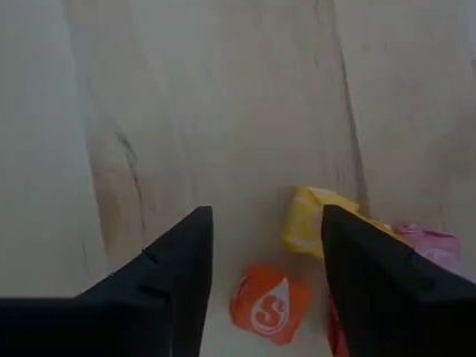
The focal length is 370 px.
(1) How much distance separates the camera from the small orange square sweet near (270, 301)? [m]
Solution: Close to 0.111 m.
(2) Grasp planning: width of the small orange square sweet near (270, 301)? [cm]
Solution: Maybe 2.3 cm.
